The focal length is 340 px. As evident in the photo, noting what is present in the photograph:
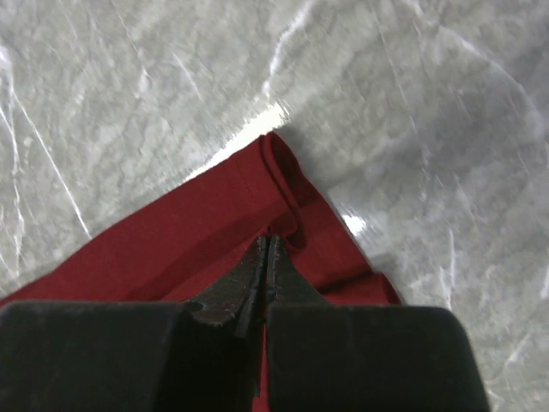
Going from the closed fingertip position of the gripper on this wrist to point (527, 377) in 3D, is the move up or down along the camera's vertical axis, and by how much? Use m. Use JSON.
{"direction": "down", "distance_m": 0.078}

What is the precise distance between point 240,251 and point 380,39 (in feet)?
0.442

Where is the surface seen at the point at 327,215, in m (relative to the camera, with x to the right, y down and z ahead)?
(0.025, 0.006, 0.183)

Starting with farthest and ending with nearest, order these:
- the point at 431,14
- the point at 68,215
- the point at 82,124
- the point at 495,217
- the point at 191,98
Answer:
the point at 68,215 > the point at 82,124 > the point at 191,98 > the point at 495,217 > the point at 431,14

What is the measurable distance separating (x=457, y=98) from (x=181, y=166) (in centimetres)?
15.0

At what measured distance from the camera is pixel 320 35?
0.156 metres

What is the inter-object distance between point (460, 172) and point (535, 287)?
7.2 centimetres

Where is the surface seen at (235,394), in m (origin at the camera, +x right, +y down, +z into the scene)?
(-0.009, 0.037, 0.066)

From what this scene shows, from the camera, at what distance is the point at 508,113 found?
0.146 m

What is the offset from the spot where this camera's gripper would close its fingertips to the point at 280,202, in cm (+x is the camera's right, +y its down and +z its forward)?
(0.5, -1.9, 3.5)

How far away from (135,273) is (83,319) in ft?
0.702

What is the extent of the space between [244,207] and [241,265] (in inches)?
3.34

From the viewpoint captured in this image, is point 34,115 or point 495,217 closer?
point 495,217

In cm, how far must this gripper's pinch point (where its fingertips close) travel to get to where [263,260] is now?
3.5

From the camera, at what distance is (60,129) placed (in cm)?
21.6

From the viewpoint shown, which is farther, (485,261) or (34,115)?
(34,115)

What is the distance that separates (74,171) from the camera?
0.225 meters

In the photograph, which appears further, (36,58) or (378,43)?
(36,58)

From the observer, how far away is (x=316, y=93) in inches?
6.50

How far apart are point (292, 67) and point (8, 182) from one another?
0.229 m

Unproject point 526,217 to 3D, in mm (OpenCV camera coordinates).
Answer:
(116, 6, 158)

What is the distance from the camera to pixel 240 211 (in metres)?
0.193

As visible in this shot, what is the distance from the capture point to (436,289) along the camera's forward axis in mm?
183

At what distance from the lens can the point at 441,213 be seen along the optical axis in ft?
0.552

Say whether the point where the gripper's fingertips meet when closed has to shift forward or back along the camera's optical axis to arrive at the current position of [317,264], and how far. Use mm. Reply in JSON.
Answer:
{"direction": "forward", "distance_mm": 42}

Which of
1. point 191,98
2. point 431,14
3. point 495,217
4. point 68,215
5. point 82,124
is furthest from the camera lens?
point 68,215

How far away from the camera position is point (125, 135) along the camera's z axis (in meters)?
0.204
